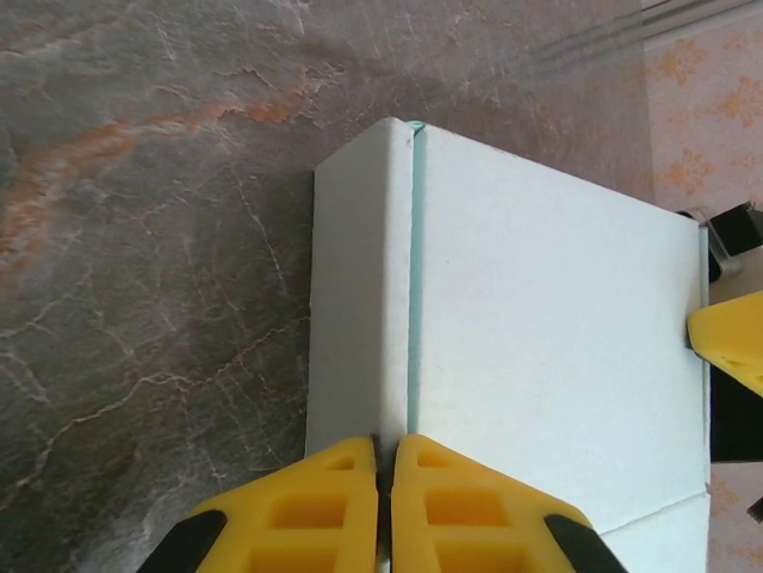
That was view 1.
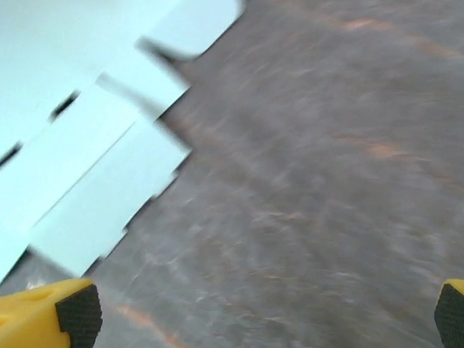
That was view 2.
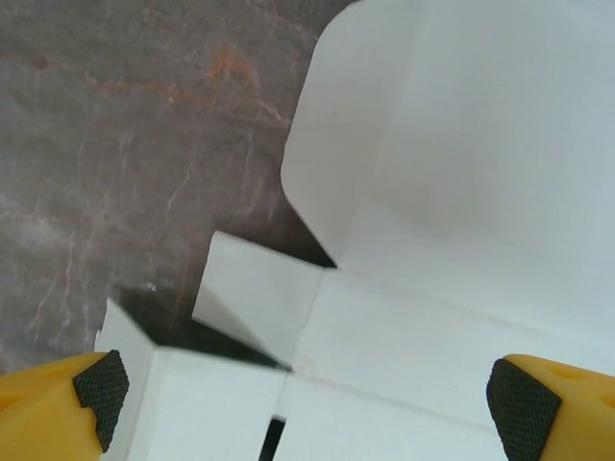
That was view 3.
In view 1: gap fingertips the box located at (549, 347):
2.2 inches
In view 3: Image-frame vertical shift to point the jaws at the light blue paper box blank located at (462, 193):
up
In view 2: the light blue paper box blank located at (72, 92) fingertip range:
7.8 inches
